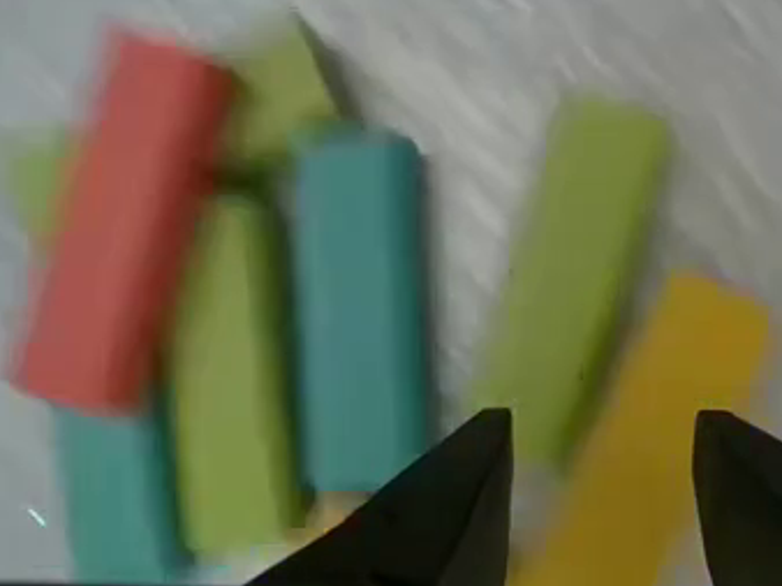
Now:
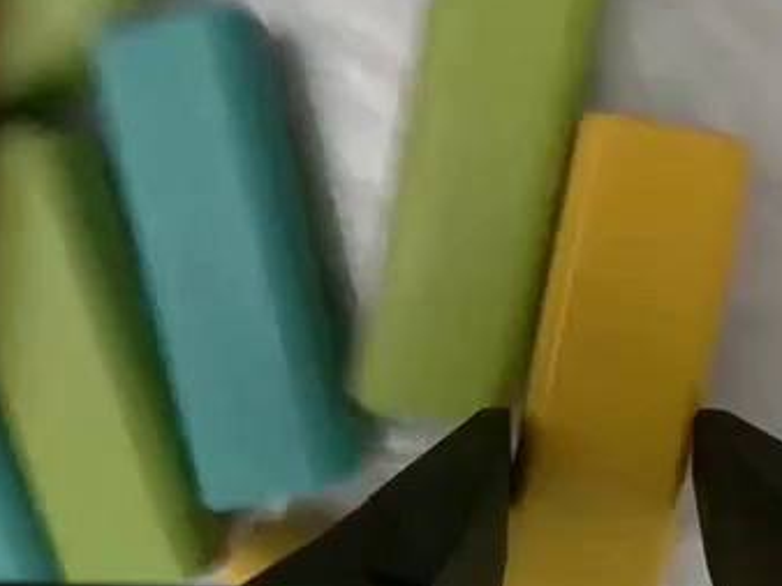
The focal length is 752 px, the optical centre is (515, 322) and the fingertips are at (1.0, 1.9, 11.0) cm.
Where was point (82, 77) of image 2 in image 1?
[284, 170]
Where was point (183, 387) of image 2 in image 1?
[313, 401]
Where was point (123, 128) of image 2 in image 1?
[308, 214]
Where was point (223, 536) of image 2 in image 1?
[310, 506]
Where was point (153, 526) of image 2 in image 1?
[268, 493]
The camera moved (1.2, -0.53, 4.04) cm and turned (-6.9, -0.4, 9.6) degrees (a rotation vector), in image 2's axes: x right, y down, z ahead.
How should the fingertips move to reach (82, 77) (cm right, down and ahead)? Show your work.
In image 1: (284, 170)
Lens distortion: small
With the camera's turn undone = (284, 170) rotated by (6.9, 0.4, -9.6) degrees = (253, 116)
Parallax in x = 253 − 82 = 171 px
Pixels from centre = 253 − 515 = -262 px
Depth = (focal length × move right − pixels from centre × move ahead) ÷ parallax = (752 × 1.2 − (-262) × 4.04) ÷ 171 = (902.4 − (-1058.48)) ÷ 171 = 1960.88 ÷ 171 = 11.5 cm
Right of the camera = (x − centre x) × depth ÷ focal length = (82 − 515) × 11.5 ÷ 752 = -6.6 cm
Down from the camera = (y − centre y) × depth ÷ focal length = (77 − 322) × 11.5 ÷ 752 = -3.7 cm
From the fingertips = (right, down, depth) − fingertips = (-6.6, -3.7, 11.5) − (1.0, 1.9, 11.0) = (-7.6, -5.6, 0.5) cm
Between the fingers? no
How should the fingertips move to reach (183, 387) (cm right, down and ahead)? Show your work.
In image 1: (313, 401)
Lens distortion: small
With the camera's turn undone = (313, 401) rotated by (6.9, 0.4, -9.6) degrees = (328, 342)
Parallax in x = 328 − 183 = 145 px
Pixels from centre = 328 − 515 = -187 px
Depth = (focal length × move right − pixels from centre × move ahead) ÷ parallax = (752 × 1.2 − (-187) × 4.04) ÷ 145 = (902.4 − (-755.48)) ÷ 145 = 1657.88 ÷ 145 = 11.4 cm
Right of the camera = (x − centre x) × depth ÷ focal length = (183 − 515) × 11.4 ÷ 752 = -5.0 cm
Down from the camera = (y − centre y) × depth ÷ focal length = (387 − 322) × 11.4 ÷ 752 = 1.0 cm
From the fingertips = (right, down, depth) − fingertips = (-5.0, 1.0, 11.4) − (1.0, 1.9, 11.0) = (-6.0, -0.9, 0.4) cm
Between the fingers? no
